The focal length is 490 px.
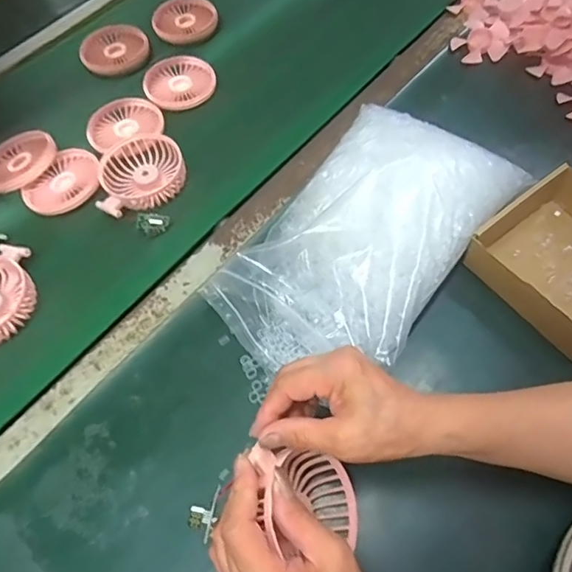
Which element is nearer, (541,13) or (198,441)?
(198,441)

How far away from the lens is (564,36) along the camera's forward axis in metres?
0.558

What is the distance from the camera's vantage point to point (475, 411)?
316mm

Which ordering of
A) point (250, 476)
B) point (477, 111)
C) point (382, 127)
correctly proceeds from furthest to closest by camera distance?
point (477, 111) > point (382, 127) > point (250, 476)

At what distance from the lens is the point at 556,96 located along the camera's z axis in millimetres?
564

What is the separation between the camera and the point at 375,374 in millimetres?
311

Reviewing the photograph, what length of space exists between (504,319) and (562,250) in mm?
96

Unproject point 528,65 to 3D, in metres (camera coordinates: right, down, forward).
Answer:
(0.306, -0.277, 0.584)

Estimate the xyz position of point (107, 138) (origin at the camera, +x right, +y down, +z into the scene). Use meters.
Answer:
(-0.212, -0.178, 0.606)

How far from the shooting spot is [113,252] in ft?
1.724

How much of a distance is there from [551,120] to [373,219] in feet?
1.025

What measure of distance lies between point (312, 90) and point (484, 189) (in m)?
0.338

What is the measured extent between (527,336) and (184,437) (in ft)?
1.045

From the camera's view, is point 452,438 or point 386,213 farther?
point 386,213

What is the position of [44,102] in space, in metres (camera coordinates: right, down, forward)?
(-0.321, -0.247, 0.687)

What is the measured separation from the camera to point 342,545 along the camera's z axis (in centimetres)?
29.7

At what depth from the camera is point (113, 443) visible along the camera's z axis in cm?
42.7

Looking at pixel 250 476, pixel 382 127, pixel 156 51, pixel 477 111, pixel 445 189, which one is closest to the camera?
pixel 250 476

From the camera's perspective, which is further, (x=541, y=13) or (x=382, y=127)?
(x=541, y=13)

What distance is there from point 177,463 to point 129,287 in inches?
7.47

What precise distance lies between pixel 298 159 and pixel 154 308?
229 millimetres

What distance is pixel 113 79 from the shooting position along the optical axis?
0.697 metres

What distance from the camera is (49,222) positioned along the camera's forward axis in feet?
1.818
